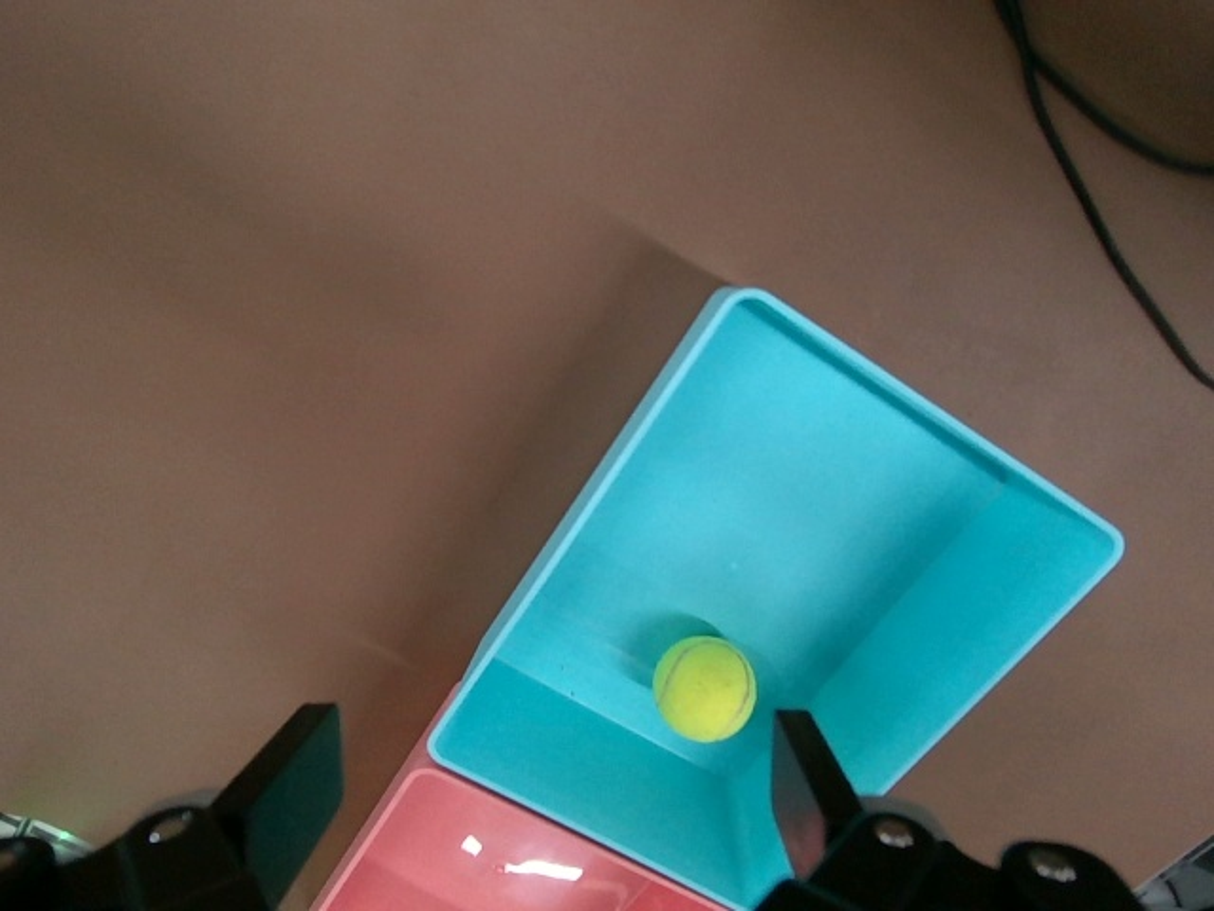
- Should the pink bin at pixel (515, 864) go down or up in the frame in order to reach the ball?
- Up.
- From the camera's view, compared with the pink bin at pixel (515, 864), is the ball right or left?
- Right.
- If the gripper fingers can only open to 3 centimeters, is the ball narrow enough to fit between them?
- No.
